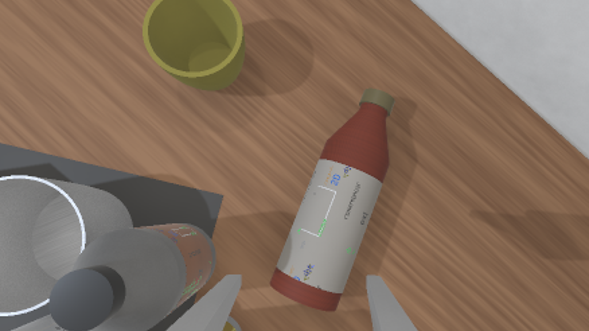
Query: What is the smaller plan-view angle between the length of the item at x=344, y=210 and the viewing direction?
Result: 25°
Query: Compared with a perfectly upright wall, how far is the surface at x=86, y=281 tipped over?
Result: 90°
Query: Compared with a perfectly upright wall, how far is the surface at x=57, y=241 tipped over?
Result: 90°
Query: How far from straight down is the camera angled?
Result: 7°
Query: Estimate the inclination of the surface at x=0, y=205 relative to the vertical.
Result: 2°
